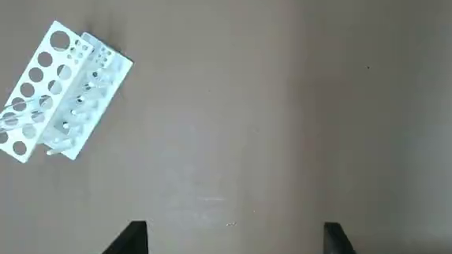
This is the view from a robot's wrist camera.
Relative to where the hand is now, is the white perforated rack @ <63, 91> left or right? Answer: Left for the white perforated rack @ <63, 91>.
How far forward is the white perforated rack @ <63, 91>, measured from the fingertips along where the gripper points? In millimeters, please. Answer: Still 317mm.
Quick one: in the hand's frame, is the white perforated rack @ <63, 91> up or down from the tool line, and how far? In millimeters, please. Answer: It's 66mm up in the gripper's frame.
